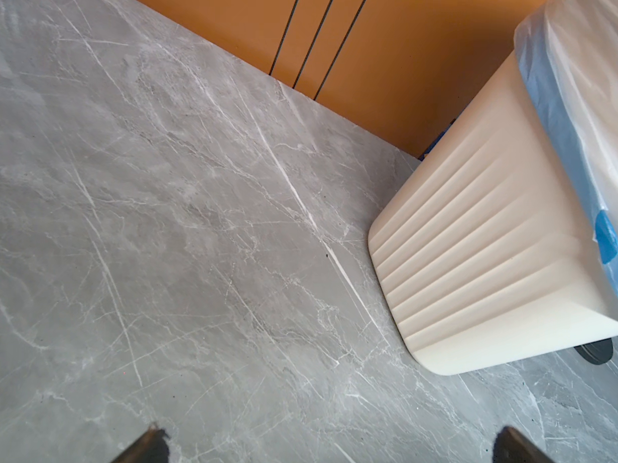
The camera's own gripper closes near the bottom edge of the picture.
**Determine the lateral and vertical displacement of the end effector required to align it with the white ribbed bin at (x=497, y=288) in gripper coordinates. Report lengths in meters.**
0.135 m to the right, 0.058 m down

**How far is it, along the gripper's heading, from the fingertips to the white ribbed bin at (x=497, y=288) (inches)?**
6.7 in

